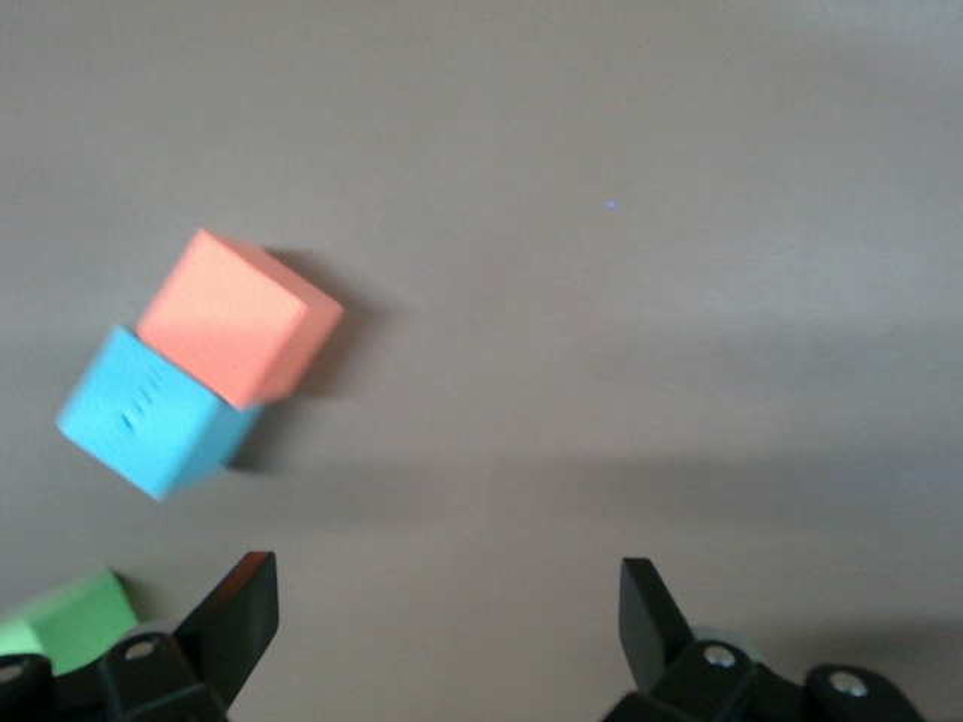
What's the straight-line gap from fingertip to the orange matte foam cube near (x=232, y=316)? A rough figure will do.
17 centimetres

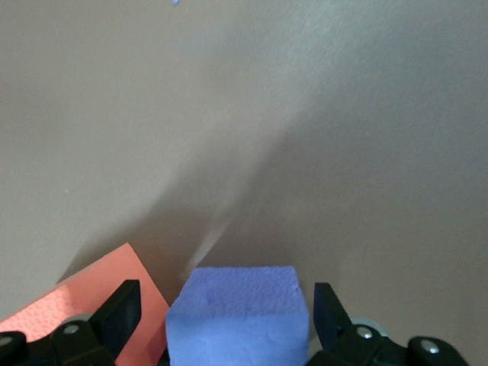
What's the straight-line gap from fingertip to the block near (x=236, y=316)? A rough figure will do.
4 centimetres

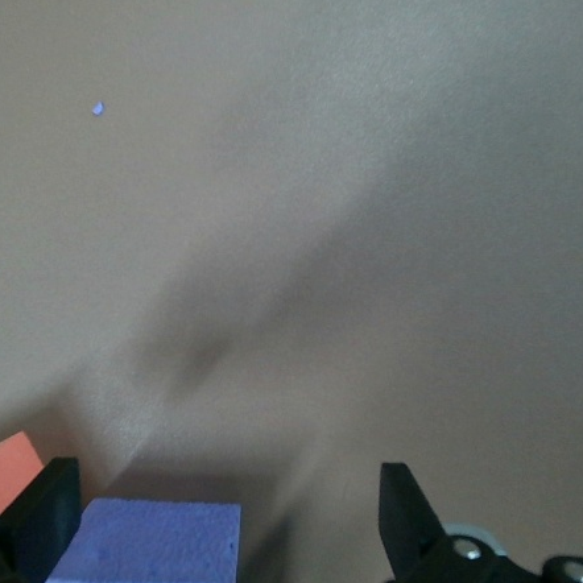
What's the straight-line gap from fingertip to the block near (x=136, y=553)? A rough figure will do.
4 centimetres

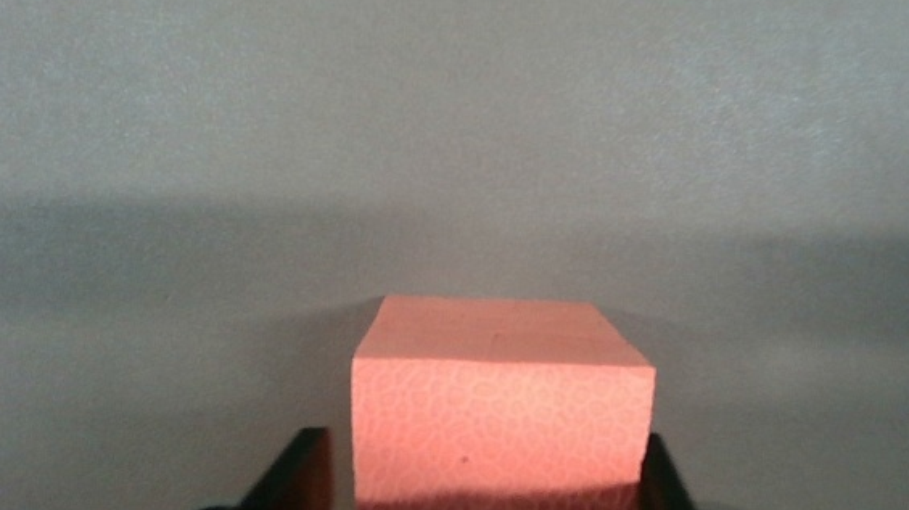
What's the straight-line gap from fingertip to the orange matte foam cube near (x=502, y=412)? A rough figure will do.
5 centimetres

